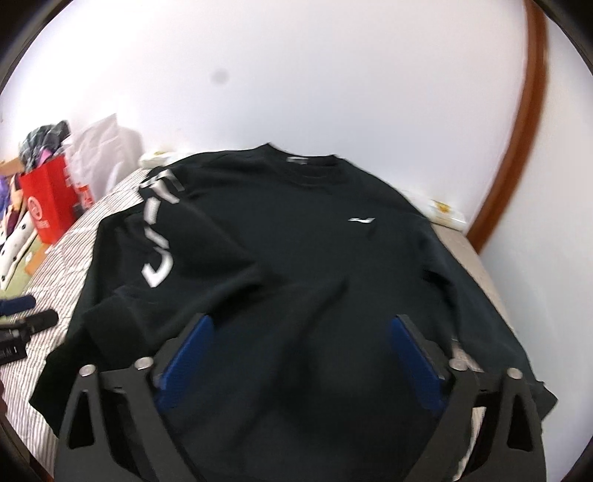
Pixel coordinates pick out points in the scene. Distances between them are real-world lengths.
Pixel <243, 422> and pixel <432, 395> are 15 cm apart.
The real-world distance between pixel <275, 81> and pixel <242, 403> is approximately 55 cm.
Ranking pixel <275, 81> and pixel <440, 281> by depth, the farther comes out as pixel <275, 81>.
